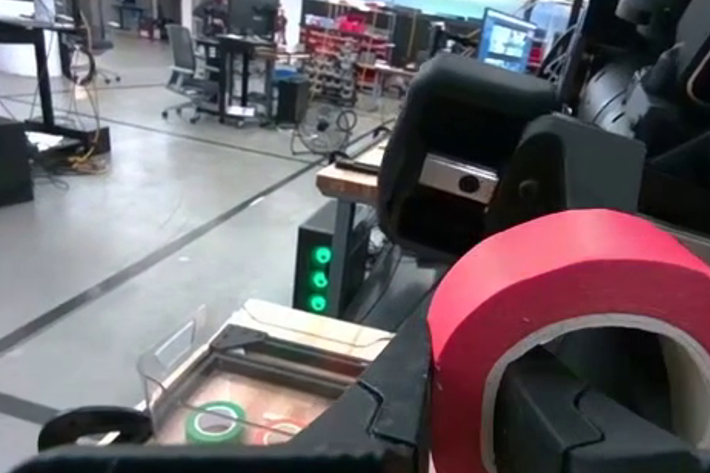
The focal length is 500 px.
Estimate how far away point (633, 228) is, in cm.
9.0
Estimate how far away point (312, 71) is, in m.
5.153
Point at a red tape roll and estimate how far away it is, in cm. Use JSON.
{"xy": [586, 269], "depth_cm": 8.0}
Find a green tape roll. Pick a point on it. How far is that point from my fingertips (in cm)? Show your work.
Where the fingertips would meet: at (456, 354), depth ≈ 11.0 cm
Green tape roll: at (214, 426), depth ≈ 54.3 cm
Ahead = object depth − fingertip depth = 54.3 − 11.0 = 43.3 cm
Right of the fingertips ≈ -22.5 cm
Down from the fingertips ≈ 15.4 cm
Total distance = √(ahead² + right² + down²) = √(43.3² + (-22.5)² + 15.4²) = 51.2 cm
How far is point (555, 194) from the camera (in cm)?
13.0
